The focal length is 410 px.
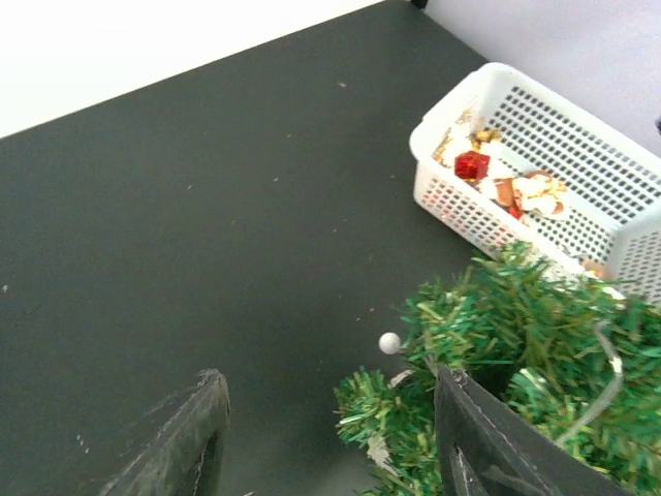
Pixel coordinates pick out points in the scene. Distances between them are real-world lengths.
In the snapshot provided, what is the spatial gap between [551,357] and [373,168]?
1.349 ft

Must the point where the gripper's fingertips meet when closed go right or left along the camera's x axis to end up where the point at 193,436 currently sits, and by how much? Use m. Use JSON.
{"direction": "left", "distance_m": 0.026}

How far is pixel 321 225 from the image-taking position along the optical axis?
0.503 meters

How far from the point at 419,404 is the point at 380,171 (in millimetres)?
401

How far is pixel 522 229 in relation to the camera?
423 millimetres

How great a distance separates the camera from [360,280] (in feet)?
1.559

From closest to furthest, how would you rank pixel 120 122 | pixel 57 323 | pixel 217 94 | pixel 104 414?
1. pixel 104 414
2. pixel 57 323
3. pixel 120 122
4. pixel 217 94

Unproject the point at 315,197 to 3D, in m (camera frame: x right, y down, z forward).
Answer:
(-0.021, -0.067, 0.523)

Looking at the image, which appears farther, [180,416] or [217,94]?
[217,94]

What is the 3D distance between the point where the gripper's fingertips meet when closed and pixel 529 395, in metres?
0.130

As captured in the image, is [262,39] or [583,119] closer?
[583,119]

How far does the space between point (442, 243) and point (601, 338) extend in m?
0.371

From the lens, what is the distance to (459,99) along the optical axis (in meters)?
0.511

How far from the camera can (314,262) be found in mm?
475

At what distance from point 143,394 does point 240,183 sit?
0.264 m

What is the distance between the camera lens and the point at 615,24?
2.155 ft

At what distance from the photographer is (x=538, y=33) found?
0.742 m

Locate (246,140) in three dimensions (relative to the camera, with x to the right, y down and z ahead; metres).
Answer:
(-0.115, -0.148, 0.548)

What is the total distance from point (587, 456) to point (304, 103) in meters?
0.545

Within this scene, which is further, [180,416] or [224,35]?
[224,35]

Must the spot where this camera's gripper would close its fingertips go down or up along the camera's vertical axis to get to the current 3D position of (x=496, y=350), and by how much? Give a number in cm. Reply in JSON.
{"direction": "down", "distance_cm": 2.2}

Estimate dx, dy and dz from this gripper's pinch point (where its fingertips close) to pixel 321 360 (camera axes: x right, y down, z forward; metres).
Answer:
(-0.011, 0.080, 0.324)

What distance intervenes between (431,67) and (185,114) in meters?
0.431

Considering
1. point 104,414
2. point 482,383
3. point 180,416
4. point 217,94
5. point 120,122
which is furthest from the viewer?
point 217,94

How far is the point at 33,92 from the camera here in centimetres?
46.7

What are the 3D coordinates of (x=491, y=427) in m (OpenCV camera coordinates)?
(0.026, 0.029, 0.065)

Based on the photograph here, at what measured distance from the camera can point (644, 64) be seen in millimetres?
656
